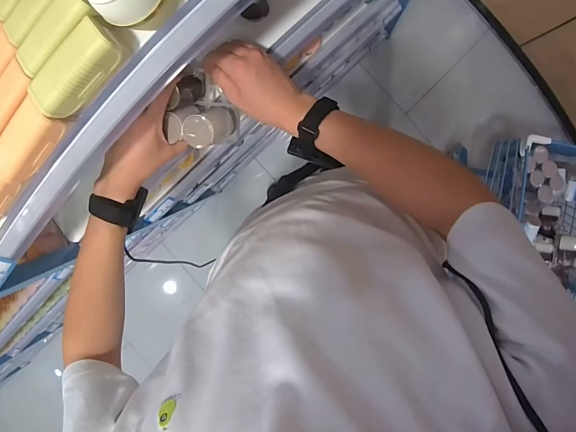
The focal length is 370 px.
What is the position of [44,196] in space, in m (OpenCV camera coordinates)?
(-0.255, -0.013, 0.324)

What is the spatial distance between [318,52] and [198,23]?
1.927 ft

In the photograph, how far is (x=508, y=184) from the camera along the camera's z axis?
0.927 metres

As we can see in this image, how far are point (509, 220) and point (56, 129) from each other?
1.394ft

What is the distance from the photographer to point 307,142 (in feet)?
1.477

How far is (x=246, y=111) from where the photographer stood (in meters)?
0.444

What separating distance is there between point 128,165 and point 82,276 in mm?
156

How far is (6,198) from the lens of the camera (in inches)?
11.15

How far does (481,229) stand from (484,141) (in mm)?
1493

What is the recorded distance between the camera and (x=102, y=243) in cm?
40.7

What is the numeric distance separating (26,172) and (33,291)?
0.560 m

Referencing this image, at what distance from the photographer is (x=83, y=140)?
30.1 centimetres

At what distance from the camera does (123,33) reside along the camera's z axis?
264 mm

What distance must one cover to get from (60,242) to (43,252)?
52 millimetres

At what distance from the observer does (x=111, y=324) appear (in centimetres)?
41.6

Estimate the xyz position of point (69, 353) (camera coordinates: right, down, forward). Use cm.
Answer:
(-27.0, 18.9, 38.5)

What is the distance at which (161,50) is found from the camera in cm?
27.5

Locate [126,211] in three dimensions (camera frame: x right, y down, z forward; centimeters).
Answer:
(-20.3, -0.1, 43.0)
